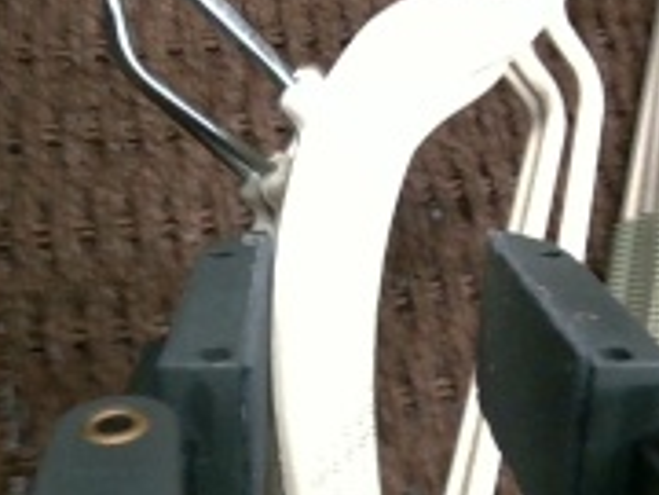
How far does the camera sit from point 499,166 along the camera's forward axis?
0.24 meters

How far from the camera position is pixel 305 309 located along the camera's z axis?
0.303ft

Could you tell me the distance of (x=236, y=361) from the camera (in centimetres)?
7.4

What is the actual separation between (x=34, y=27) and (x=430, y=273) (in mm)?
127

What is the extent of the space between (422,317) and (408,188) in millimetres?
38

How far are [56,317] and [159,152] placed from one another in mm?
52

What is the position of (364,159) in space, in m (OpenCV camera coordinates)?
(0.005, -0.012, 0.105)

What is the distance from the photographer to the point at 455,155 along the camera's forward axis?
9.31 inches

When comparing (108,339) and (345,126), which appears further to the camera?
(108,339)

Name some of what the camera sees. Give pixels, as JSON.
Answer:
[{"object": "cream plastic clothes hanger", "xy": [345, 335]}]

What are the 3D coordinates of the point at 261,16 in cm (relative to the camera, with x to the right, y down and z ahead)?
(-2.0, -6.9, 23.6)

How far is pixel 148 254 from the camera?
0.20 metres

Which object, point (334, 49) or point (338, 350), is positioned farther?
point (334, 49)

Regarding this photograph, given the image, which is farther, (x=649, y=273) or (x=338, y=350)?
(x=649, y=273)

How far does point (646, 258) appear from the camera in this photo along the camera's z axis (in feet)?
0.75

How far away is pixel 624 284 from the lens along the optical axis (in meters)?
0.23

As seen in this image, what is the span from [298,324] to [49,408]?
4.36 inches

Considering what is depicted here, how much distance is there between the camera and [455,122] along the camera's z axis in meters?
0.24
